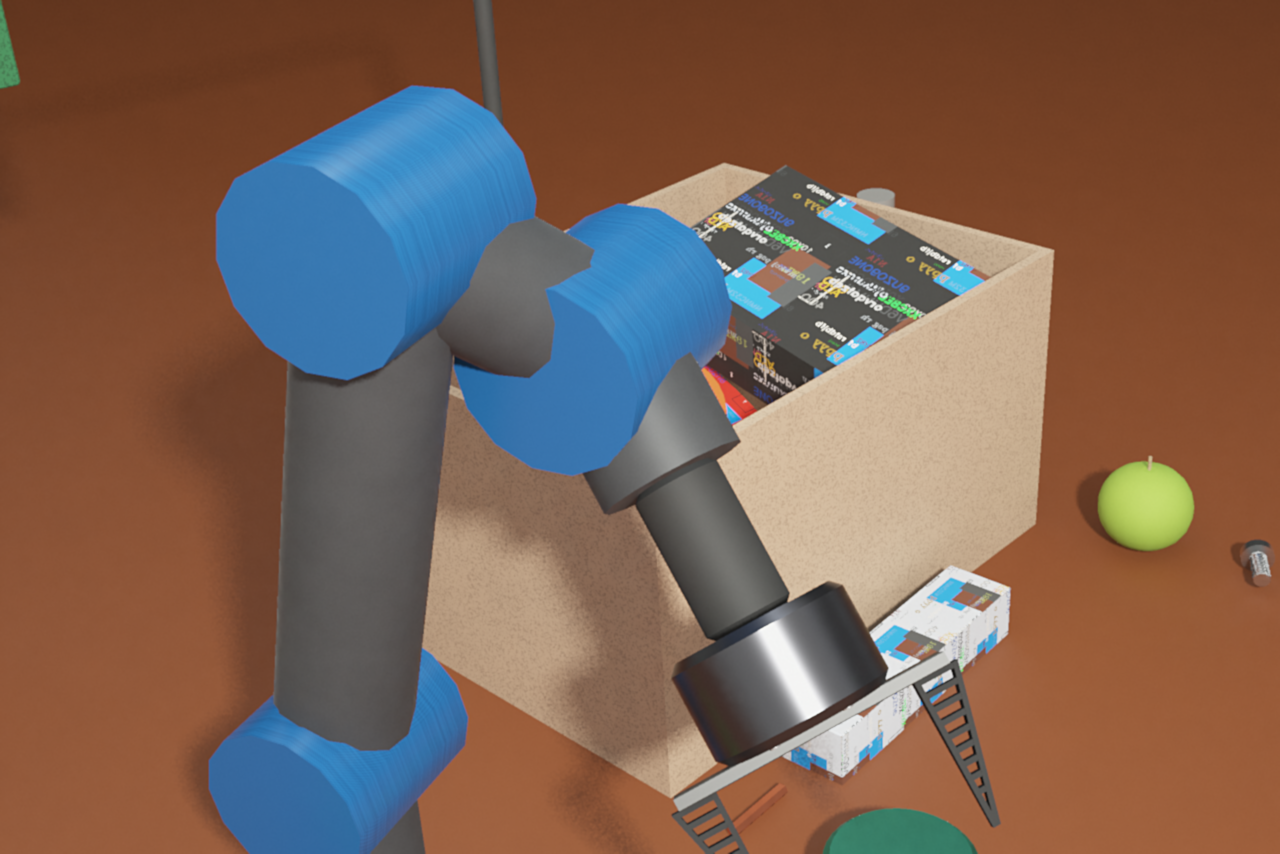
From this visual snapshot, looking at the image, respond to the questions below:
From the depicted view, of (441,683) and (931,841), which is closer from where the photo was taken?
(441,683)

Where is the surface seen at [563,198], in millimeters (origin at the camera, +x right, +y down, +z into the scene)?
(-86, -258, 1918)

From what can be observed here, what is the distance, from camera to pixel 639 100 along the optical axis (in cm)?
222.0

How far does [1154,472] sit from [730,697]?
2.050 feet

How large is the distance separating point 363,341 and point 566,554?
38.7cm

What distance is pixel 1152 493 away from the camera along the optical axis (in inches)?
46.92

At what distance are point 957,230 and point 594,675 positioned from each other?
423mm

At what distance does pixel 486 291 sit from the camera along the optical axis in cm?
66.0

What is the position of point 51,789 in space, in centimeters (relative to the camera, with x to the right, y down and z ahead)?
(-36.6, 22.6, 105.7)

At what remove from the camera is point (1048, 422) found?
140.1 centimetres

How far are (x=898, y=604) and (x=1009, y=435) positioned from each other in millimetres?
149

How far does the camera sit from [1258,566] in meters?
1.173

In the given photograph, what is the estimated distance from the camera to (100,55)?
8.381ft

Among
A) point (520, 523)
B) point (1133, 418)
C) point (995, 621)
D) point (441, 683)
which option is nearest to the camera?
point (441, 683)

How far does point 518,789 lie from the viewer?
3.391 ft

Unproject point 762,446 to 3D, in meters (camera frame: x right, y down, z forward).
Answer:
(0.071, 0.011, 0.979)

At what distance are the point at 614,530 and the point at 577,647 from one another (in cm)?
10.7

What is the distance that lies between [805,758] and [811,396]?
0.728 ft

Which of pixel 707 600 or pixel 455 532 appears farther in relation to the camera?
pixel 455 532

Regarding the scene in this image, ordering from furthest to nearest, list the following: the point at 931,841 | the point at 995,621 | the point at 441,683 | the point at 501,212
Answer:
1. the point at 995,621
2. the point at 931,841
3. the point at 441,683
4. the point at 501,212

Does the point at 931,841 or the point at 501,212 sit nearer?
the point at 501,212

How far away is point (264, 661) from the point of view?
1.165 m

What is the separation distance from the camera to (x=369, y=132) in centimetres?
63.4
